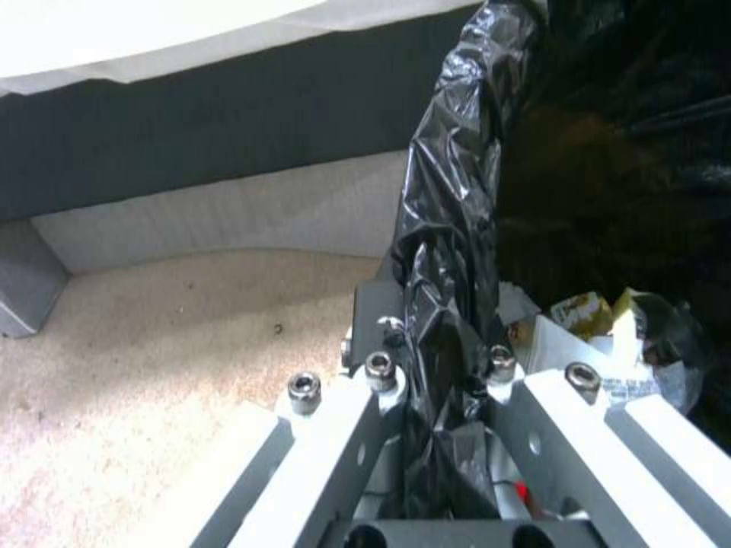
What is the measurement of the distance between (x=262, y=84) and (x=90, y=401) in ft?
1.52

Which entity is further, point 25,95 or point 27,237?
point 27,237

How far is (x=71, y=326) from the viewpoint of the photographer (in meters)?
0.67

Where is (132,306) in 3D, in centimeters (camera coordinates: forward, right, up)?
(68.2, -42.4, -3.9)

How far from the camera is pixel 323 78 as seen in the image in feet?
1.37

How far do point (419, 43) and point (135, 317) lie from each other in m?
0.59

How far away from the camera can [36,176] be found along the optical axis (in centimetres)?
46.1

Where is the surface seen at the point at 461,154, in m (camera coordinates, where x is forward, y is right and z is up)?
(0.119, 0.031, 0.030)

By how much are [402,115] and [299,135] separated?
129 mm

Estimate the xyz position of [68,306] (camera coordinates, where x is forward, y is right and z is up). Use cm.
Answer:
(70.3, -56.1, -4.1)

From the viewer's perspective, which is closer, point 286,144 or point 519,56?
point 519,56

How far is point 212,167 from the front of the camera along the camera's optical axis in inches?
19.15

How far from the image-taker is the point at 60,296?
72.1cm

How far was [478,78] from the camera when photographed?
124mm

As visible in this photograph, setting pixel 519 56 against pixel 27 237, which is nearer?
pixel 519 56

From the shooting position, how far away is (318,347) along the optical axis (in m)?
0.57

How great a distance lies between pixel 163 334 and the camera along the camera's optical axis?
633 millimetres

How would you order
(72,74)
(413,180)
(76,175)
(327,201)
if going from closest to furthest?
(413,180) → (72,74) → (76,175) → (327,201)

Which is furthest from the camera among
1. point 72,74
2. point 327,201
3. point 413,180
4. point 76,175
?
point 327,201

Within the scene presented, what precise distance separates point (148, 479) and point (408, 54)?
51.9 cm

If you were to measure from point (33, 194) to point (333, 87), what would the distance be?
0.41 m

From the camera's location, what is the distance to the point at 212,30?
1.167 ft

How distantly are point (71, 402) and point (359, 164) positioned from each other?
52.7cm
